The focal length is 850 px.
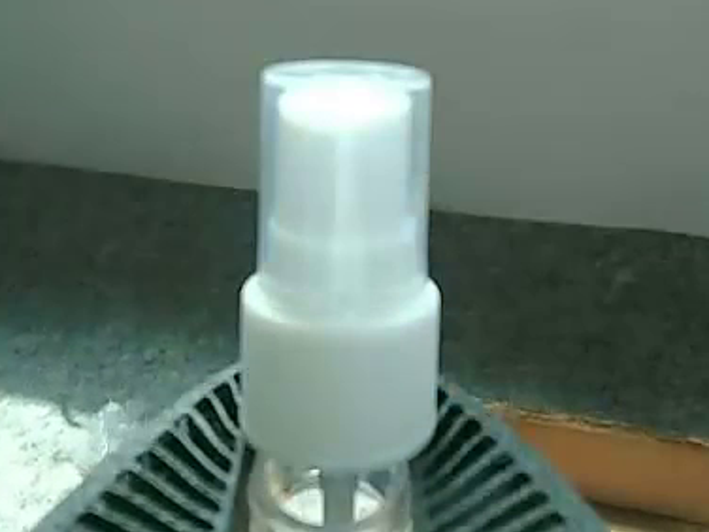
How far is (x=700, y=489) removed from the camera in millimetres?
286

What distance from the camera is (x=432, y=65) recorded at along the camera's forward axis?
0.377 metres

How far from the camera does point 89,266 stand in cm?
45.1

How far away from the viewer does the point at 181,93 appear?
45.0 cm

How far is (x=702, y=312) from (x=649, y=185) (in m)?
0.061

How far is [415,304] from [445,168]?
33.6 centimetres

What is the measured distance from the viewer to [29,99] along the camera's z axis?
0.501 meters

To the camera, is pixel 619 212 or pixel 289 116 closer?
pixel 289 116

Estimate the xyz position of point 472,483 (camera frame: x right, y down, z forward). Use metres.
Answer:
(0.013, 0.024, 0.095)

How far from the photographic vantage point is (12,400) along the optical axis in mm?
395

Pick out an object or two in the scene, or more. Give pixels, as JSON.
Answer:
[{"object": "clear spray bottle", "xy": [332, 523]}]

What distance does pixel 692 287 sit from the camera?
369 mm

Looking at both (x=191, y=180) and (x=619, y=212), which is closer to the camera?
(x=619, y=212)

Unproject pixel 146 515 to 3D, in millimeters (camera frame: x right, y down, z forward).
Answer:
(-21, 25, 89)

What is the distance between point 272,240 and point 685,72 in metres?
0.294

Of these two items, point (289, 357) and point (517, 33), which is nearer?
point (289, 357)

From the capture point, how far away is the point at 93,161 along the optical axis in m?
0.520

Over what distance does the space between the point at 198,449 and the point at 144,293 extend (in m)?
0.342
